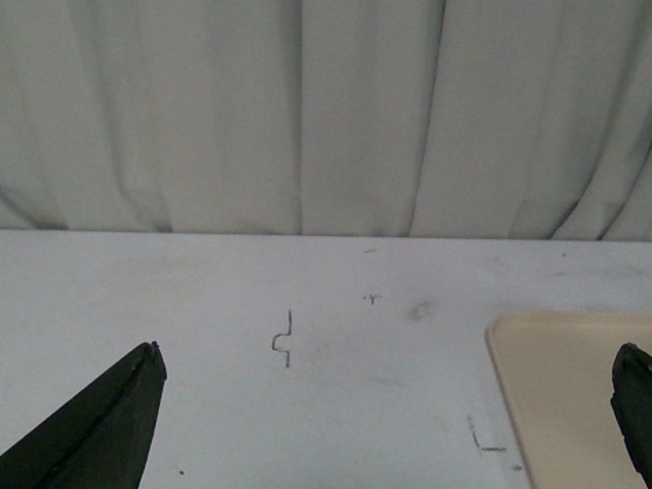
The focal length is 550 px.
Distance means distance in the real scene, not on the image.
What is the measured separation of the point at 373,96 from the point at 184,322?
0.27 metres

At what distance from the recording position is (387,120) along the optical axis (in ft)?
1.68

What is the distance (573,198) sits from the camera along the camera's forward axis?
1.901 ft

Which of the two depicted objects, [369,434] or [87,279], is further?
[87,279]

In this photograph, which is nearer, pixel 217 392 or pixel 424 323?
pixel 217 392

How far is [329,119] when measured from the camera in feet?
1.67

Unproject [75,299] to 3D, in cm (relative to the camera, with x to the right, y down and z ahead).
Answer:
(-23.7, 5.2, 52.1)

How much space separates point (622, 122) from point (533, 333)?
0.22 metres

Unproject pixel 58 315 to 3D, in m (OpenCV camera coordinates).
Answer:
(-0.244, 0.065, 0.502)

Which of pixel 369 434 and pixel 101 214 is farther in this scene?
pixel 101 214

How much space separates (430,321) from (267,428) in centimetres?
18.1

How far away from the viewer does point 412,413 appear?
407 mm

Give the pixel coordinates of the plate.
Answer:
(576, 391)

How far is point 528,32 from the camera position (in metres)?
0.46

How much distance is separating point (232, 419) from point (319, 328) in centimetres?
11.8

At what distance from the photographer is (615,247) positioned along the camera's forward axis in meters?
0.61

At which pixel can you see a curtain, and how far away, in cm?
[301,58], 47.5 cm

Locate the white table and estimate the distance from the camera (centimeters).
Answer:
(301, 308), 51.0 centimeters

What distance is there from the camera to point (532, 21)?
452mm

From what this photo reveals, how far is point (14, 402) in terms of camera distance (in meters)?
0.41
